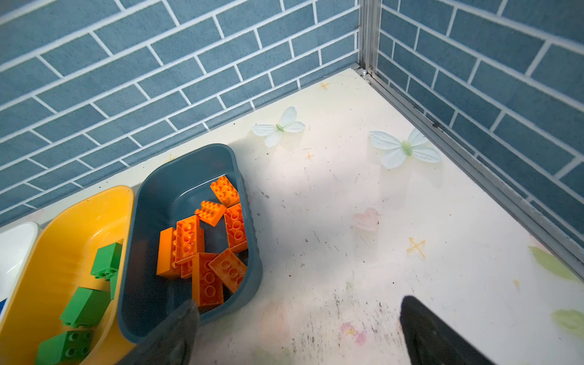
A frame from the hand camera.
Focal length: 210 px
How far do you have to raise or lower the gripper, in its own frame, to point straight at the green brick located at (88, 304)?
down: 16.9 cm
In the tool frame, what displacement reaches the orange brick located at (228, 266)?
left: 8.8 cm; down: 11.8 cm; forward: 13.9 cm
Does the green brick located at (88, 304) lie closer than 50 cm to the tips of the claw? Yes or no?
yes
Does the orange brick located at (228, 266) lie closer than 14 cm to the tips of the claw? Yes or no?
no
